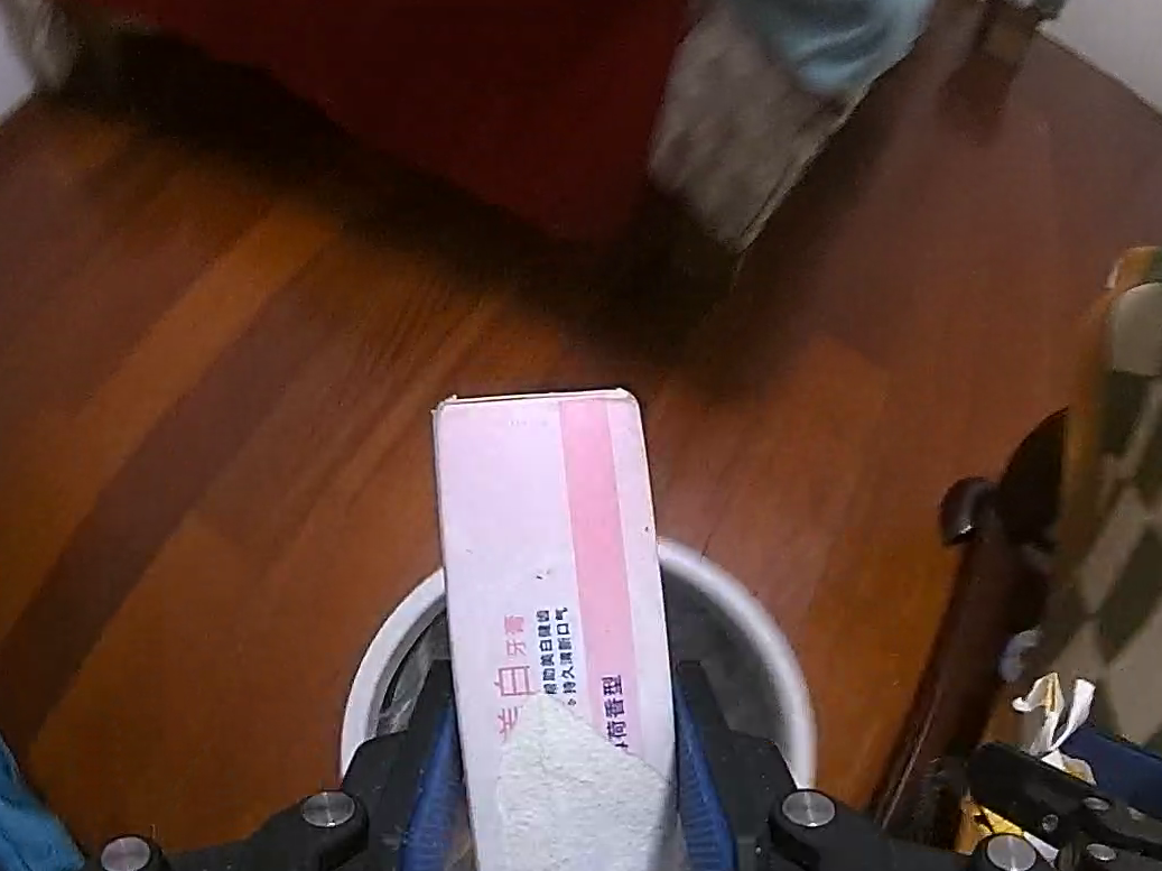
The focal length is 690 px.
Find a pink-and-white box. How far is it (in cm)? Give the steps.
Location: (548, 534)
Opposite edges: (456, 697), (668, 676)
Span in the image = √((668 − 456)² + (697 − 676)²) = 213 px
Real span ≈ 3.3 cm
Depth = focal length × real span ÷ span in the image = 690 × 3.3 ÷ 213 = 10.7 cm
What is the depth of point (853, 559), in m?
0.695
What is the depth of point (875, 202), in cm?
96.3
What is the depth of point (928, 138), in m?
1.081
